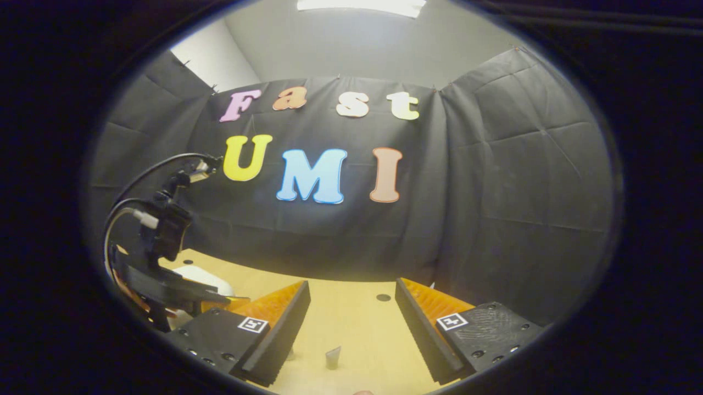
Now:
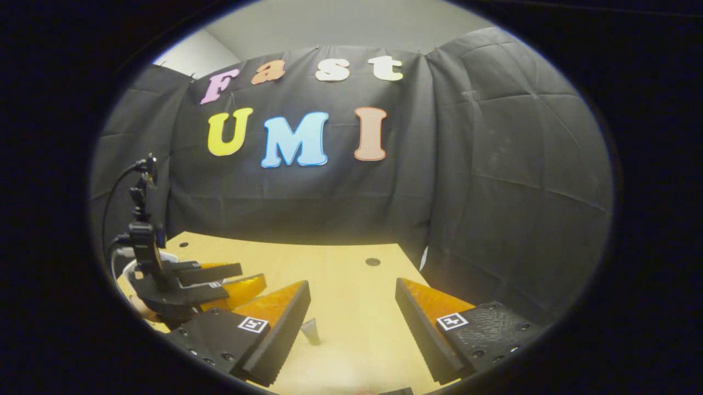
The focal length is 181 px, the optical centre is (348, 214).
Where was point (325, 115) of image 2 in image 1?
[344, 153]
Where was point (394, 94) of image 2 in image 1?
[410, 134]
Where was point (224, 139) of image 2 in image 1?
[241, 164]
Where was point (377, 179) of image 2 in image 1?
[389, 220]
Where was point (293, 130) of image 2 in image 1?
[311, 165]
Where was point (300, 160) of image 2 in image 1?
[316, 197]
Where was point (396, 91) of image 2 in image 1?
[412, 131]
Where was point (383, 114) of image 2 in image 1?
[399, 155]
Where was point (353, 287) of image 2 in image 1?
[364, 324]
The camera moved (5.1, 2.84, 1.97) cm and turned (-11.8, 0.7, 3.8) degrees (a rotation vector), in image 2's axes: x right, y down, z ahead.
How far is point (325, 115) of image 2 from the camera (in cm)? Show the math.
Same point in image 1: (344, 153)
Lens distortion: too large to triangulate
Depth by eye ≈ 75.4 cm
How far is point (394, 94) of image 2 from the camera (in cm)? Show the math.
Same point in image 1: (410, 134)
Lens distortion: too large to triangulate
Depth by eye ≈ 75.2 cm
